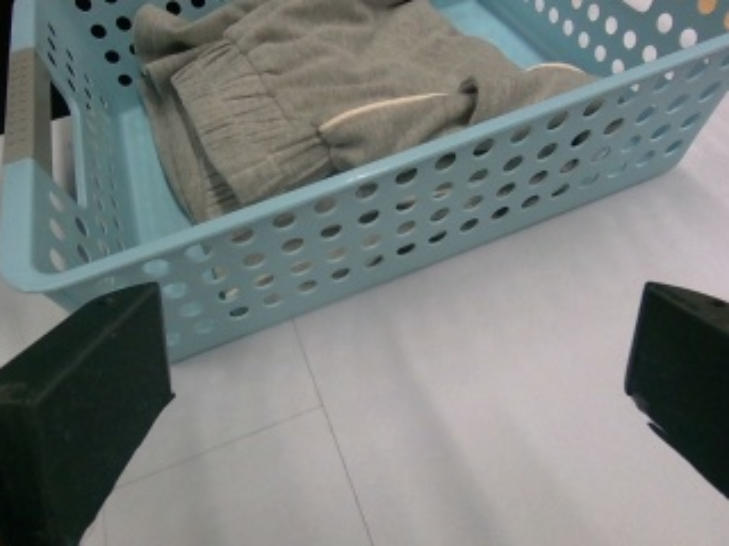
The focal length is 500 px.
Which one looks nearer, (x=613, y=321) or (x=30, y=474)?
(x=30, y=474)

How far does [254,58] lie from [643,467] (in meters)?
0.258

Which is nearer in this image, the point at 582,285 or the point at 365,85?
the point at 582,285

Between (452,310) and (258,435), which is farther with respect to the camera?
(452,310)

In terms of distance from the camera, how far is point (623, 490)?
0.175 metres

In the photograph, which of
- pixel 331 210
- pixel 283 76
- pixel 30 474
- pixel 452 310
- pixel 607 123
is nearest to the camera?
pixel 30 474

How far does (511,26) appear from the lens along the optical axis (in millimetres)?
327

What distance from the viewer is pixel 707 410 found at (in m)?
0.077

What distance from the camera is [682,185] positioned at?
24.5 centimetres

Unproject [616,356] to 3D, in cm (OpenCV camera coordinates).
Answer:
(10.1, 3.3, 20.2)

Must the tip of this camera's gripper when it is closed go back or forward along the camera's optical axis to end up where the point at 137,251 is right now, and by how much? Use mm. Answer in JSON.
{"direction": "forward", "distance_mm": 34}

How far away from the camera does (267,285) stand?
19.2 cm

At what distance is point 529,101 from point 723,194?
123 millimetres

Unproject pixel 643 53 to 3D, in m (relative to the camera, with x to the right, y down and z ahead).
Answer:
(0.137, -0.108, 0.246)

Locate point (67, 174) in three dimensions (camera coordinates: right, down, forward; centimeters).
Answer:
(-17.9, -6.0, 29.2)

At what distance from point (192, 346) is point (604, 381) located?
169 millimetres

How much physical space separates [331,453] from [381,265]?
0.259 ft

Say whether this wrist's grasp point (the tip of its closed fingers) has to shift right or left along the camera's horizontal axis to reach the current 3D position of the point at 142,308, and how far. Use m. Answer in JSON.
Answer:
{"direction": "left", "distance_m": 0.041}

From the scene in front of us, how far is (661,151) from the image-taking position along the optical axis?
0.227 metres

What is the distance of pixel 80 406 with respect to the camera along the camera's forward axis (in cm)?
6.3

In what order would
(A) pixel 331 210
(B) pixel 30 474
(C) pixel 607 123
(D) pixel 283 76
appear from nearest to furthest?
(B) pixel 30 474
(A) pixel 331 210
(C) pixel 607 123
(D) pixel 283 76

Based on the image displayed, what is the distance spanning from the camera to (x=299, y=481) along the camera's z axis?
185 millimetres

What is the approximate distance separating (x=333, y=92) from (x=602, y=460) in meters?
0.201

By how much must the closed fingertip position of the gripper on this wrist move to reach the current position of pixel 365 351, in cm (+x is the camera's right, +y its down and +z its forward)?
(-0.5, 2.7, 9.9)

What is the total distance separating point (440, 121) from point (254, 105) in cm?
10.3

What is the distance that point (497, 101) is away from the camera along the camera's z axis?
178mm

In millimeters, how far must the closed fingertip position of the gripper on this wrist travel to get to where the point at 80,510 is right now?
70
